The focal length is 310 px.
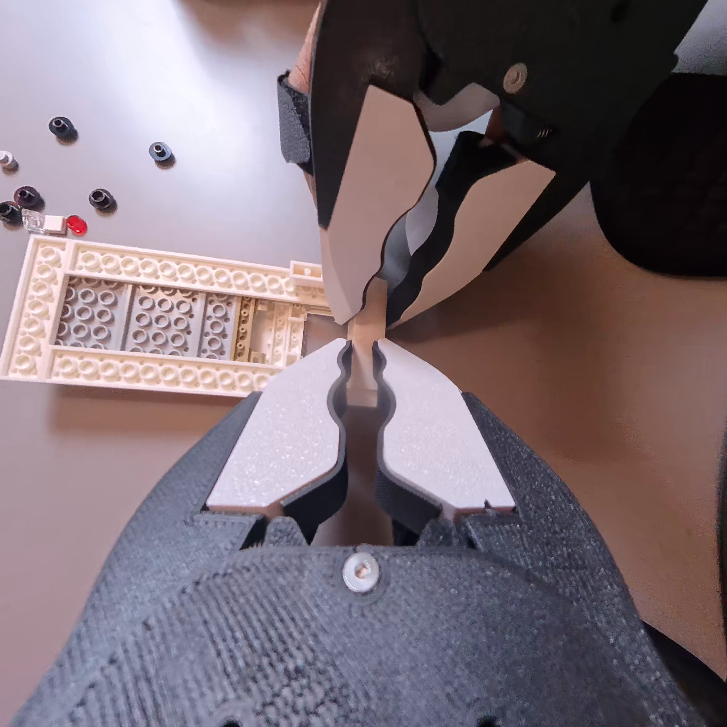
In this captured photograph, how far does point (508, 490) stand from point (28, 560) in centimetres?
20.1

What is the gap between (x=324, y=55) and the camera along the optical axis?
72 millimetres

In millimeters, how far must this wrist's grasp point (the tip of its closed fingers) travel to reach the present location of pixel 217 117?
156

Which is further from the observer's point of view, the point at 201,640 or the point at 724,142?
the point at 724,142

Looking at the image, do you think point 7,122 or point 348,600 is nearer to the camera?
point 348,600

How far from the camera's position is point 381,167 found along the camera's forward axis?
0.09 metres

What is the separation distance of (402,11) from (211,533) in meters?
0.12

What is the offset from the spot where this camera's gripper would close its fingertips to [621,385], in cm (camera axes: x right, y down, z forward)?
(15.1, 2.2, 3.4)

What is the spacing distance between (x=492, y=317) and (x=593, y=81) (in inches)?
4.22

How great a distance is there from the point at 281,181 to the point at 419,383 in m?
0.15

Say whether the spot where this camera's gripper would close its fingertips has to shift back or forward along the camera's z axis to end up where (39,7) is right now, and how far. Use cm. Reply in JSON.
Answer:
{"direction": "forward", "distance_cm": 2.4}

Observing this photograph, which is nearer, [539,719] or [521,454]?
[539,719]

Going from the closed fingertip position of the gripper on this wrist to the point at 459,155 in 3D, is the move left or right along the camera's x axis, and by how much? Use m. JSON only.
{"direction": "right", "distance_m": 0.034}

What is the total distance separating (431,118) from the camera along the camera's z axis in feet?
0.35

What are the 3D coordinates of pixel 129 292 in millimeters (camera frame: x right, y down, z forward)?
(-108, -33, 141)

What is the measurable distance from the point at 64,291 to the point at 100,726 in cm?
16.2

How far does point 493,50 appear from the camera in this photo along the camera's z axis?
7.2cm

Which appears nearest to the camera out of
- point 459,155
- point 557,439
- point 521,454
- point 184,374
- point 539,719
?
point 539,719

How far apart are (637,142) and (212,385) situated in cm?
27.3

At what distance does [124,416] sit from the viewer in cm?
14.7

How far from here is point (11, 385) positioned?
0.469ft

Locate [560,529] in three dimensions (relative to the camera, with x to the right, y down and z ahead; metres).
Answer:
(0.039, 0.033, 0.060)

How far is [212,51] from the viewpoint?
17.7cm

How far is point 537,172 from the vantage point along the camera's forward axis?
0.328 ft

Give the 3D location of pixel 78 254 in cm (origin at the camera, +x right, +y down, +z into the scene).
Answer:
(-13.0, -5.0, 13.9)

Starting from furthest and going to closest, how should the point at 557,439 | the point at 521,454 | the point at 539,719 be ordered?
the point at 557,439
the point at 521,454
the point at 539,719

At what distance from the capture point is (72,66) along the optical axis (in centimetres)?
16.6
